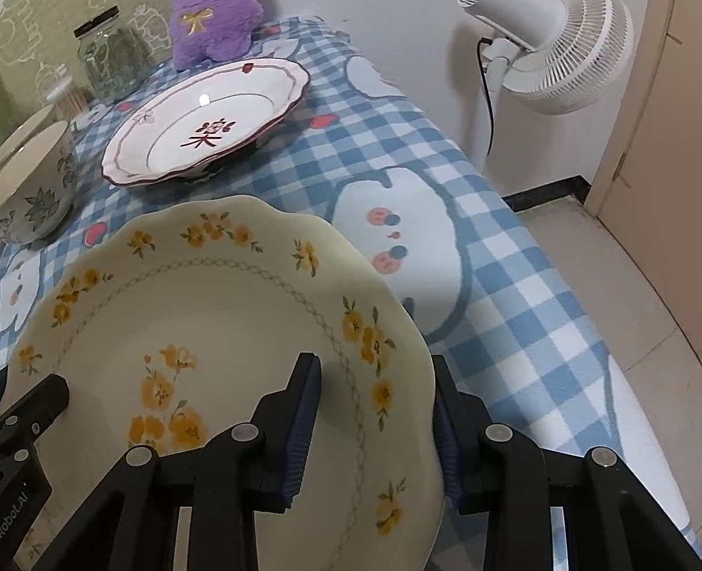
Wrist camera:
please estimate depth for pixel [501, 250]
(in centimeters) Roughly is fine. ~16 centimeters
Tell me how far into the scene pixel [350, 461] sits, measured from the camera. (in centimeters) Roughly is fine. ~10 centimeters
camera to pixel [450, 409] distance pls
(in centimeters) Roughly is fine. ~8 centimeters
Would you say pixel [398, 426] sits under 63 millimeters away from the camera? Nope
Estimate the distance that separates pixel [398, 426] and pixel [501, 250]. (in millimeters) ~109 millimeters
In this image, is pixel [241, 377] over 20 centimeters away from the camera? Nope
